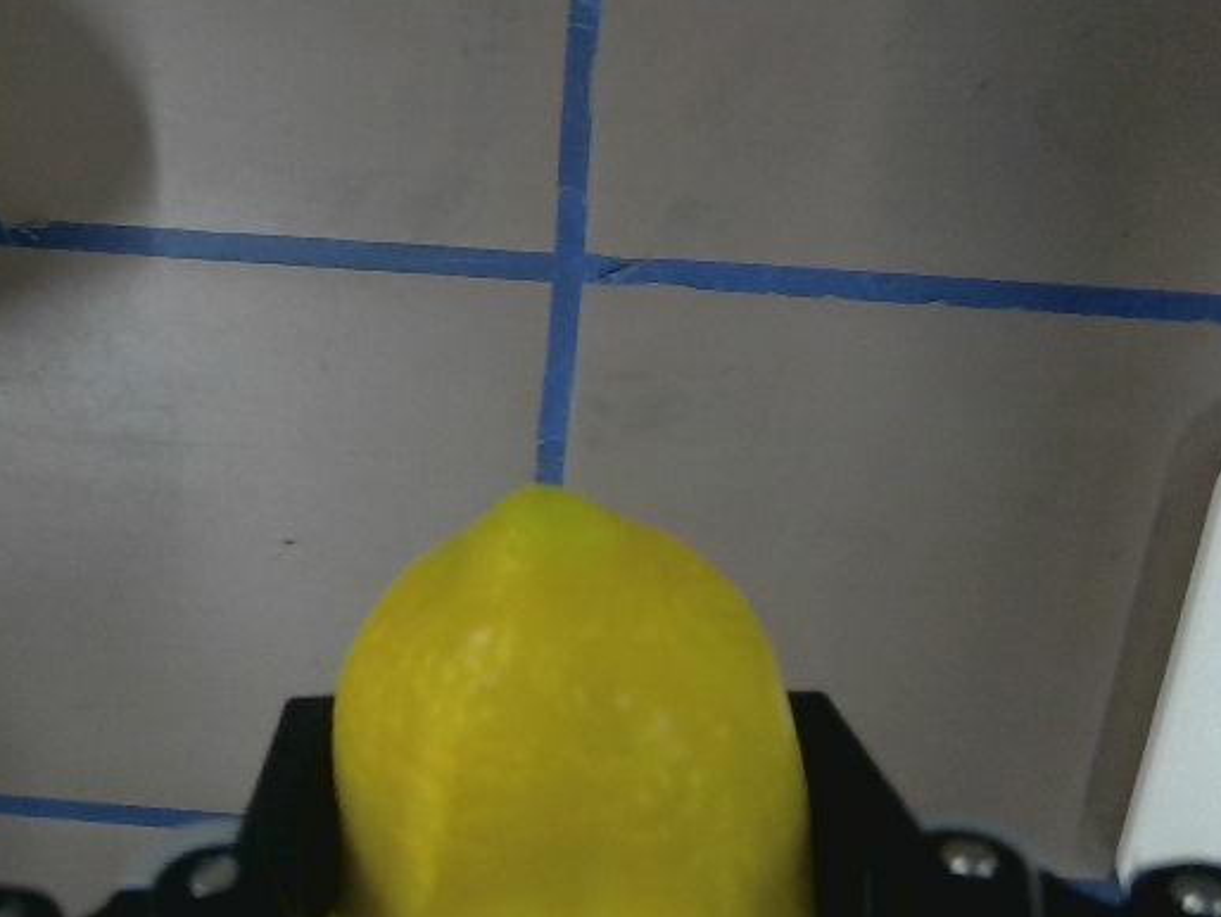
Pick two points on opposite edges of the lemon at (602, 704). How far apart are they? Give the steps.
Actual span ~ 5.6 cm
Endpoints: (336, 704), (787, 704)
Span in the image = 787 - 336 = 451 px
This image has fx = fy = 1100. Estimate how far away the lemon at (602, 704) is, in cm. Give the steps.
Distance from the camera = focal length * actual span / span in the image = 1100 * 5.6 / 451 = 13.7 cm
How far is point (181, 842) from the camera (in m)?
0.45
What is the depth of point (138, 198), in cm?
36.3
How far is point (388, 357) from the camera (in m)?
0.38
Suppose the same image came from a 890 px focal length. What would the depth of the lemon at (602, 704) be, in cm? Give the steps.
Distance from the camera = focal length * actual span / span in the image = 890 * 5.6 / 451 = 11.1 cm
